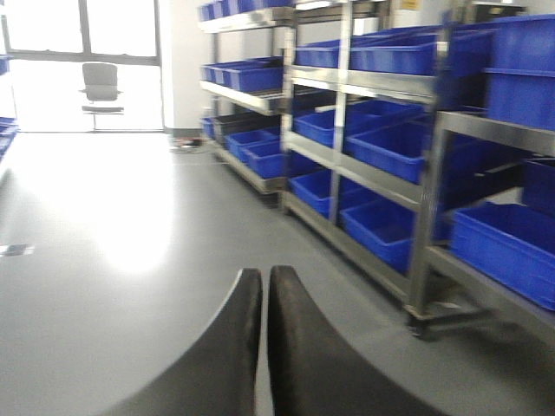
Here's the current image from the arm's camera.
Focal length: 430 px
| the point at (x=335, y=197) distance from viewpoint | 226.8 cm |
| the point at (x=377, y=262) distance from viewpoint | 193.8 cm |
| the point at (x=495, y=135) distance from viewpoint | 126.4 cm |
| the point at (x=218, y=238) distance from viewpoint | 247.7 cm |
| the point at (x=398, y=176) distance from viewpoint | 175.8 cm |
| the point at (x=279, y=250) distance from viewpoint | 235.6 cm |
